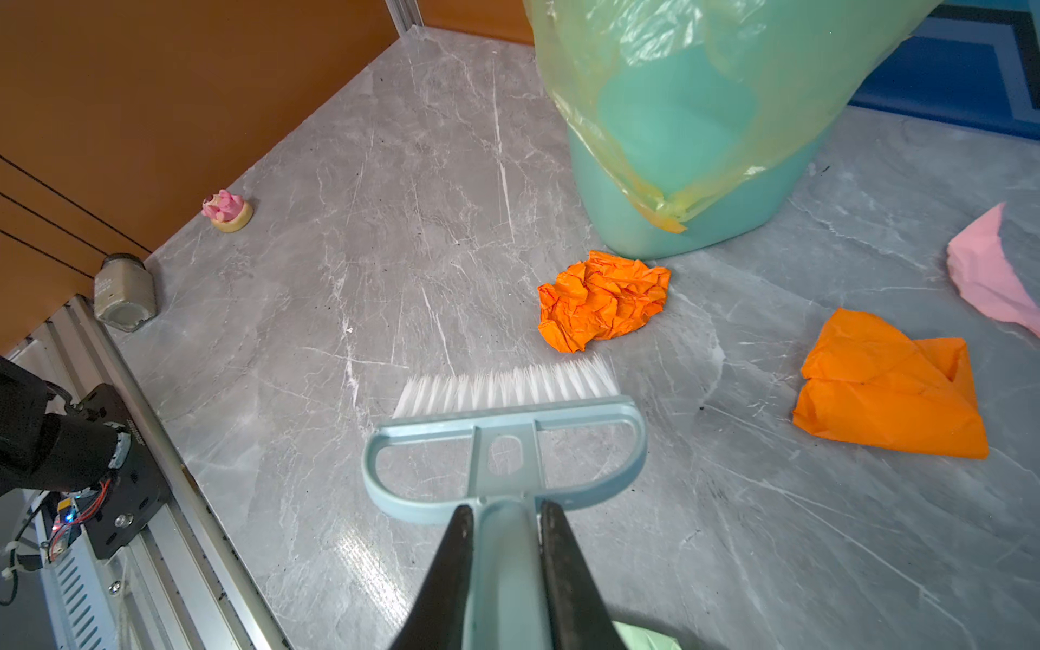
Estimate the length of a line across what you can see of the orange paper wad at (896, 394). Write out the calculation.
Real span: about 7.5 cm
Endpoints: (888, 448), (906, 337)
Span in pixels = sqrt((906 - 888)^2 + (448 - 337)^2) = 112 px
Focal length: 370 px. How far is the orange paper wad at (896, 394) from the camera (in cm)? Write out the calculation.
Distance from the camera = focal length * real span / span in pixels = 370 * 7.5 / 112 = 24.8 cm
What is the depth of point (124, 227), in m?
0.559
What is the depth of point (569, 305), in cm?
35.1
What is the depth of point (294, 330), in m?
0.427
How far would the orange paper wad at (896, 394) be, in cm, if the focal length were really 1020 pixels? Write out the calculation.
Distance from the camera = focal length * real span / span in pixels = 1020 * 7.5 / 112 = 68.3 cm
